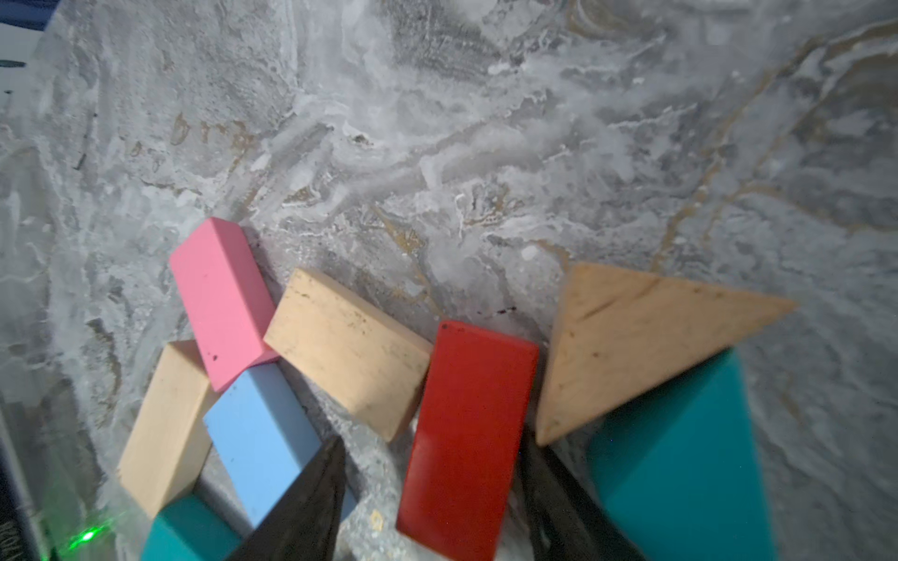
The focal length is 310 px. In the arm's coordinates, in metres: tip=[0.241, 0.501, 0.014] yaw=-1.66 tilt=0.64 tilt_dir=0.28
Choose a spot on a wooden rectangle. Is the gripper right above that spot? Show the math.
Wooden rectangle: pixel (347, 349)
Where the gripper would land: (437, 453)
Error right in the image ≈ -0.026 m
Error up in the image ≈ 0.029 m
Image right, in the arm's axes = (cos(yaw), sin(yaw)) = (cos(-1.66), sin(-1.66)) = (-0.089, -0.996)
Image up, in the arm's axes = (-sin(yaw), cos(yaw)) = (0.996, -0.089)
Move = error right × image right + error up × image up = -0.026 × (-0.089, -0.996) + 0.029 × (0.996, -0.089) = (0.031, 0.023) m
New position = tip + move = (0.241, 0.501) + (0.031, 0.023) = (0.272, 0.524) m
Distance to move = √(0.031² + 0.023²) = 0.039 m
Lined up (within 0.02 m)? 0.039 ≥ 0.02, so no
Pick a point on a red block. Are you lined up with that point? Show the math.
Red block: pixel (467, 437)
Where the gripper would land: (437, 453)
Error right in the image ≈ 0.011 m
Error up in the image ≈ 0.010 m
Image right, in the arm's axes = (cos(yaw), sin(yaw)) = (cos(-1.66), sin(-1.66)) = (-0.089, -0.996)
Image up, in the arm's axes = (-sin(yaw), cos(yaw)) = (0.996, -0.089)
Move = error right × image right + error up × image up = 0.011 × (-0.089, -0.996) + 0.010 × (0.996, -0.089) = (0.009, -0.012) m
New position = tip + move = (0.241, 0.501) + (0.009, -0.012) = (0.250, 0.489) m
Distance to move = √(0.009² + (-0.012)²) = 0.015 m
Lined up (within 0.02 m)? 0.015 < 0.02, so yes
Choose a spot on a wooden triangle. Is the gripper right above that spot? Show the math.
Wooden triangle: pixel (632, 334)
Where the gripper would land: (437, 453)
Error right in the image ≈ 0.047 m
Error up in the image ≈ 0.035 m
Image right, in the arm's axes = (cos(yaw), sin(yaw)) = (cos(-1.66), sin(-1.66)) = (-0.089, -0.996)
Image up, in the arm's axes = (-sin(yaw), cos(yaw)) = (0.996, -0.089)
Move = error right × image right + error up × image up = 0.047 × (-0.089, -0.996) + 0.035 × (0.996, -0.089) = (0.031, -0.050) m
New position = tip + move = (0.241, 0.501) + (0.031, -0.050) = (0.272, 0.451) m
Distance to move = √(0.031² + (-0.050)²) = 0.059 m
Lined up (within 0.02 m)? 0.059 ≥ 0.02, so no
